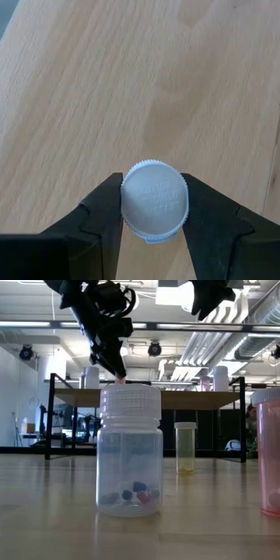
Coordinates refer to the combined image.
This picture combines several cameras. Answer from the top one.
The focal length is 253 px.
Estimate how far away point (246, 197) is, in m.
0.147
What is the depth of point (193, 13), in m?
0.173
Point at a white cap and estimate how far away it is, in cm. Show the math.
Pixel: (154, 201)
Edges: (153, 159), (156, 242)
Size in pixels = √((156 − 153)² + (242 − 159)²) = 83 px
Actual size ≈ 2.9 cm
Depth = focal length × actual size ÷ size in pixels = 253 × 2.9 ÷ 83 = 8.8 cm
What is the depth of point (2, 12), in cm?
130.5
